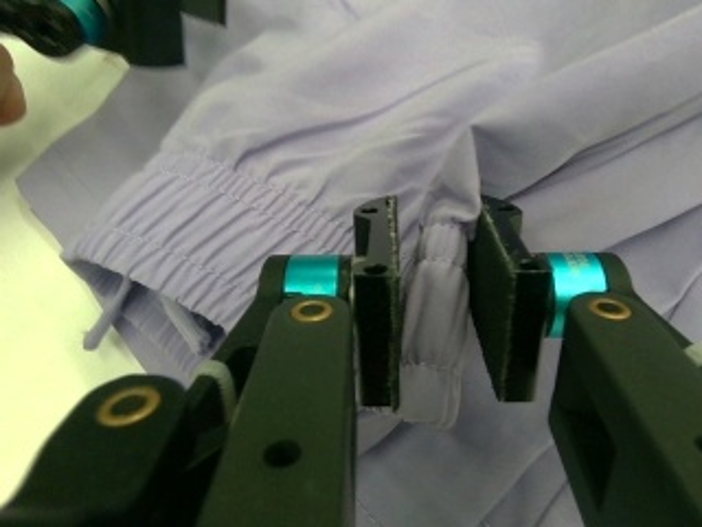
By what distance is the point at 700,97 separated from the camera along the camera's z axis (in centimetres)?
12.0

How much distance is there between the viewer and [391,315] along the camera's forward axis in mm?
81

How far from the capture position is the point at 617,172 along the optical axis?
12.3 cm

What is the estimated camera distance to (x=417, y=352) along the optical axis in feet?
0.312

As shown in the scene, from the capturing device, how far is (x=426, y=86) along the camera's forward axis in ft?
0.511

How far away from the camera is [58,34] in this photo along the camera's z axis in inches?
5.62

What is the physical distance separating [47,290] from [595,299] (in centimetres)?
19.1

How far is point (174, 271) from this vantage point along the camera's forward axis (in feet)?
0.424

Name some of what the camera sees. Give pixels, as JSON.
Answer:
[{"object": "gathered waistband", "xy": [202, 209]}]

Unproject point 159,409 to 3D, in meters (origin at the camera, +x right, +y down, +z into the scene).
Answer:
(-0.022, 0.017, 0.056)

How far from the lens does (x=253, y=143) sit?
15.2 centimetres

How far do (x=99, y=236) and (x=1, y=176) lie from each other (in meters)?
0.130

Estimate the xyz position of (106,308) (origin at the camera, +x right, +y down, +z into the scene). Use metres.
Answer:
(-0.081, 0.015, 0.167)

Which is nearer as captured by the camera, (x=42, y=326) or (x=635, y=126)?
(x=635, y=126)

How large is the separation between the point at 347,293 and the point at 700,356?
5.4 cm

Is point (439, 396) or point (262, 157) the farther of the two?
point (262, 157)

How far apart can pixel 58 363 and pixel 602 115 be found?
0.612ft

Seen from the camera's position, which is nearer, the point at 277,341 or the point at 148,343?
the point at 277,341
